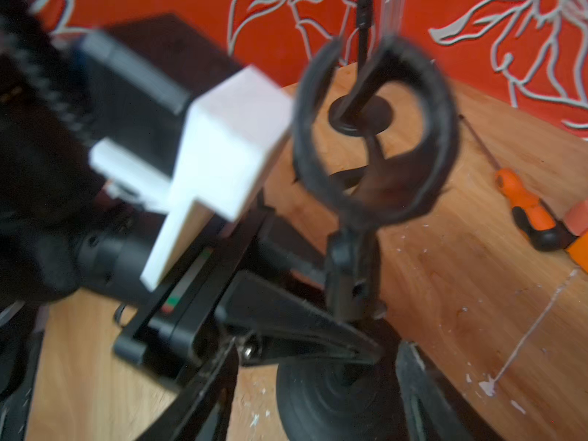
Relative to my fingertips, how far to the side is the orange screwdriver? Answer: It comes to 22.6 cm right.
